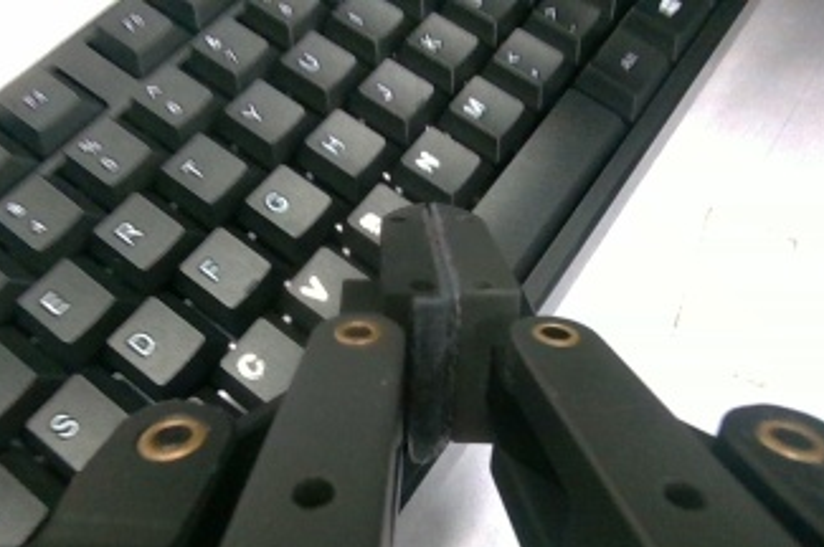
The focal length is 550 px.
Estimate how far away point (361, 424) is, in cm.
5.8
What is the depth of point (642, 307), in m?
0.130
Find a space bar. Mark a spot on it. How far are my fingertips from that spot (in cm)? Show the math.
Where the fingertips would meet: pixel (412, 280), depth ≈ 10.8 cm
Space bar: pixel (553, 163), depth ≈ 12.3 cm
Ahead = object depth - fingertip depth = 12.3 - 10.8 = 1.5 cm
Right of the fingertips ≈ 3.2 cm
Down from the fingertips ≈ -2.7 cm
Total distance = sqrt(ahead^2 + right^2 + down^2) = sqrt(1.5^2 + 3.2^2 + (-2.7)^2) = 4.4 cm
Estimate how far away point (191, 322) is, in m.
0.104
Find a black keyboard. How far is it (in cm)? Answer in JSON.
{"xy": [166, 191], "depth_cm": 11.7}
